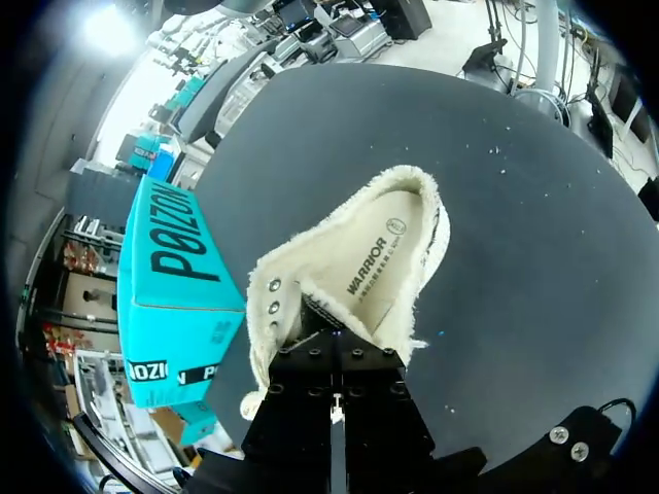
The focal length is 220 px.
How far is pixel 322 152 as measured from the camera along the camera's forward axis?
0.832 ft

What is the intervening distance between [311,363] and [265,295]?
0.064 m

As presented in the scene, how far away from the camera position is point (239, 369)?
0.852ft

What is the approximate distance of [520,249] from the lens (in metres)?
0.130

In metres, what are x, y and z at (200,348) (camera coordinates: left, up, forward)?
(0.184, -0.129, 0.233)

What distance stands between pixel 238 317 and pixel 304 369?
0.219 m

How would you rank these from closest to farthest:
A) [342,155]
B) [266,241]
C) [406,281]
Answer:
[406,281] → [342,155] → [266,241]

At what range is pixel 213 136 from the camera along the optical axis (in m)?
0.879

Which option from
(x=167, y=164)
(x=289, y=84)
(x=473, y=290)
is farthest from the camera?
(x=167, y=164)

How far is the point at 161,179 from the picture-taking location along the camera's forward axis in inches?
34.42

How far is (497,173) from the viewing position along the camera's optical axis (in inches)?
5.80

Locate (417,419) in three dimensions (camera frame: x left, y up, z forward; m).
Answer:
(-0.026, -0.054, 0.052)

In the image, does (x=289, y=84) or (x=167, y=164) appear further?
(x=167, y=164)

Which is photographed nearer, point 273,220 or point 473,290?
point 473,290

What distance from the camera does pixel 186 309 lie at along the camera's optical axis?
18.9 centimetres

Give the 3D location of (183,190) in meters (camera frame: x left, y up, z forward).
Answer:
(0.372, 0.153, 0.421)

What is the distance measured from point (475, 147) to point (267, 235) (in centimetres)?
26.3

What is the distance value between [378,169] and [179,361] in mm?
349

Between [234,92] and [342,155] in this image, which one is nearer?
[342,155]

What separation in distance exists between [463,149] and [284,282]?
7.81 inches

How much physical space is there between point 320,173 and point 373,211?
4.53 inches

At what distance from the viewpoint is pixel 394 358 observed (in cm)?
8.0

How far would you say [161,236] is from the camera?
0.237 meters
